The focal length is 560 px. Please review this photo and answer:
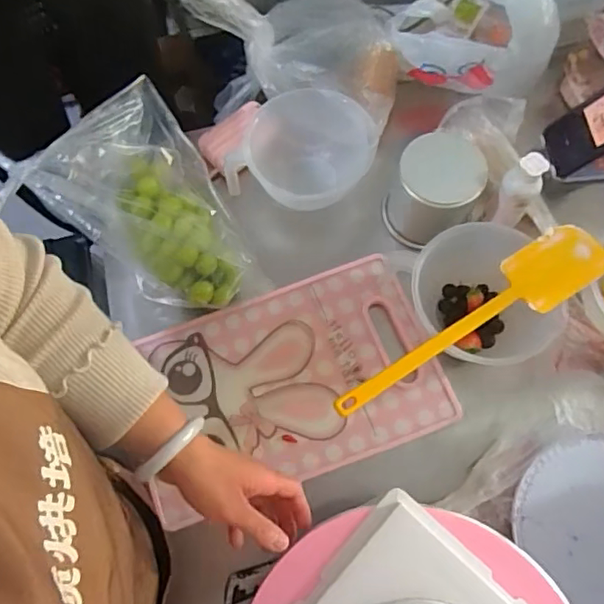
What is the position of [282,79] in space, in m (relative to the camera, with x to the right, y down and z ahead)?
(-0.026, -0.281, 0.708)

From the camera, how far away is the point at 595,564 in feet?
1.990

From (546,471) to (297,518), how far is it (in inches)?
11.17

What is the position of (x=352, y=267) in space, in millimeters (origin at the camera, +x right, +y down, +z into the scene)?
(61, -44, 703)

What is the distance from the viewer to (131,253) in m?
0.634

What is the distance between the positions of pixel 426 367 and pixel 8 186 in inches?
20.35

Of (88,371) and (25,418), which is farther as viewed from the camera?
(88,371)

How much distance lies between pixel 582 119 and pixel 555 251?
8.25 inches

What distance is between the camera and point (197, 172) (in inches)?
26.49

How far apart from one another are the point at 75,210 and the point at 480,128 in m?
0.510

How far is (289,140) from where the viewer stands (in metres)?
0.754

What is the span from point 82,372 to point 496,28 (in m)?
0.692

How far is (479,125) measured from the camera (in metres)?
0.735

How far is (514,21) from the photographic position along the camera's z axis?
2.115 ft

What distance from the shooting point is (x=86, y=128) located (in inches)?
24.41

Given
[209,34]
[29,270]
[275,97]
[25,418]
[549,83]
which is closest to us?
[25,418]

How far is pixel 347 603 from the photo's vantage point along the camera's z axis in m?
0.473

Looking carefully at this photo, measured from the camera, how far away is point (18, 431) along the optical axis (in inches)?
12.65

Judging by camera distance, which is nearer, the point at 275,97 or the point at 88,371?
the point at 88,371

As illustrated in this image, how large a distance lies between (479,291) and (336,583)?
0.358m

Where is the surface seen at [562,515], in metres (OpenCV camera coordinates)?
(0.271, 0.223, 0.614)

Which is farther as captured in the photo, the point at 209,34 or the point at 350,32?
the point at 209,34

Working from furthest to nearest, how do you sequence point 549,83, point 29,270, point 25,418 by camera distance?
point 549,83 > point 29,270 > point 25,418
